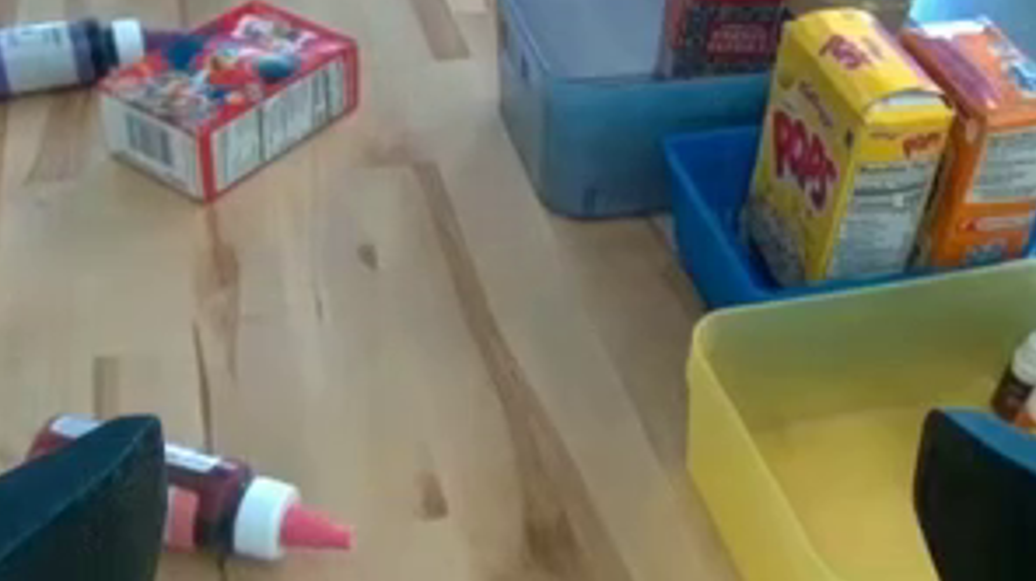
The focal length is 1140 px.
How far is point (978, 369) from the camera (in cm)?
47.8
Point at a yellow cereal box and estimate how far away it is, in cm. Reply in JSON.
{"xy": [855, 110], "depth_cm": 42.9}
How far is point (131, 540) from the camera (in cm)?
9.6
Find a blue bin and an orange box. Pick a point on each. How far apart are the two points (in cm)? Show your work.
Blue bin: at (589, 106), depth ~ 51.1 cm
Orange box: at (1009, 99), depth ~ 43.0 cm
Offset in the image plane ~ 15.1 cm
Depth offset = 51.1 - 43.0 = 8.1 cm
Straight-line distance = sqrt(offset in the image plane**2 + depth offset**2) = sqrt(15.1**2 + 8.1**2) = 17.1 cm
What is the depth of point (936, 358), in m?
0.467
